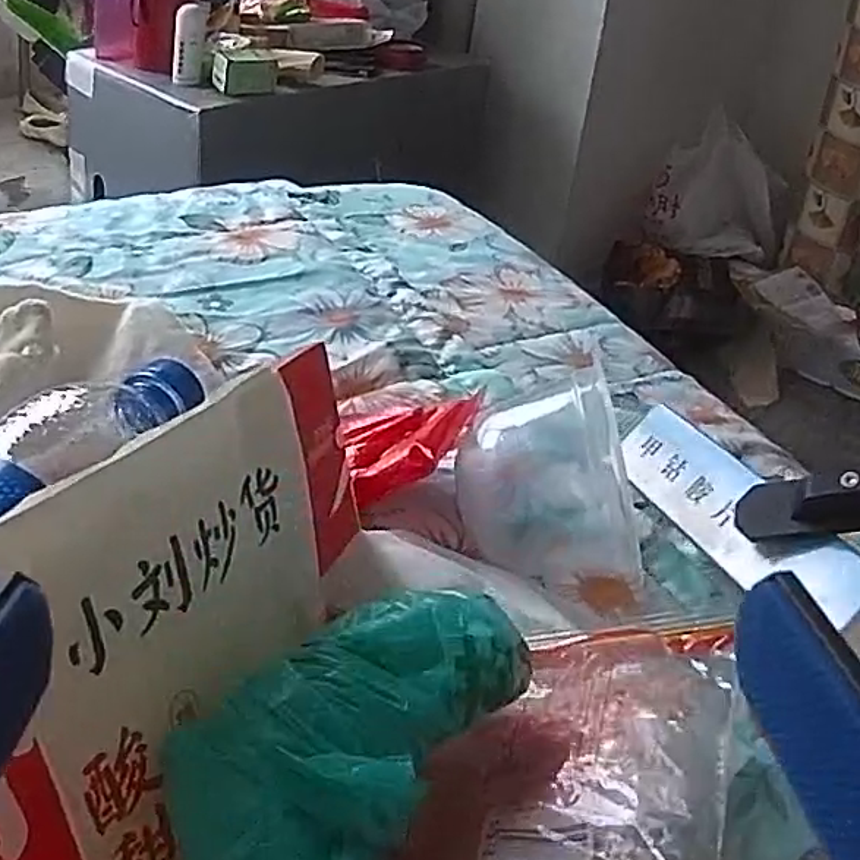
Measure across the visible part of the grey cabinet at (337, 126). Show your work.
Real size ≈ 64.0 cm
Edge pixels: (69, 128), (487, 126)
Size in pixels = √((487 − 69)² + (128 − 126)²) = 418 px
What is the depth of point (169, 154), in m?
1.09
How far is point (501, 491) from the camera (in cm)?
30.8
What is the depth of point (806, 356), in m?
1.41
